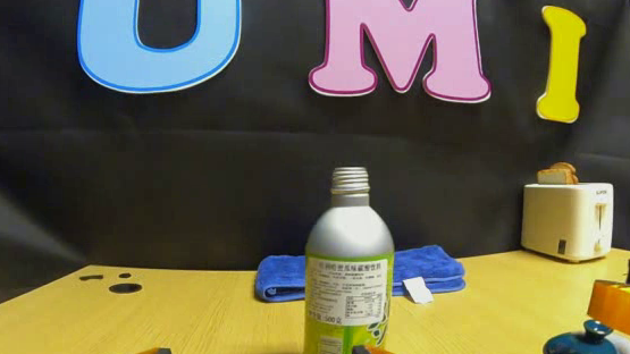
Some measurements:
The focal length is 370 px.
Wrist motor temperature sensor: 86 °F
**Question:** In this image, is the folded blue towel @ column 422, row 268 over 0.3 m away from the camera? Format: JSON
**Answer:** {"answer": true}

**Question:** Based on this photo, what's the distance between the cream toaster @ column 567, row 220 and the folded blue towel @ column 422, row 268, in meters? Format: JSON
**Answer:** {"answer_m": 0.351}

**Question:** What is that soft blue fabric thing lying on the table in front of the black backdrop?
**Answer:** It is a blue towel.

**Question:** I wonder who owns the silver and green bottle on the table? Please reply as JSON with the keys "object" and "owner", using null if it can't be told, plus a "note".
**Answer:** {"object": "silver and green bottle", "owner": null, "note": "The photo can't show who owns the bottle."}

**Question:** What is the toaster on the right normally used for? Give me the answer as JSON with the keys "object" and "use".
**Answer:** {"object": "toaster", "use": "toasting slices of bread"}

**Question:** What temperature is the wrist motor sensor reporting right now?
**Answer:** The wrist motor sensor reports 86 °F.

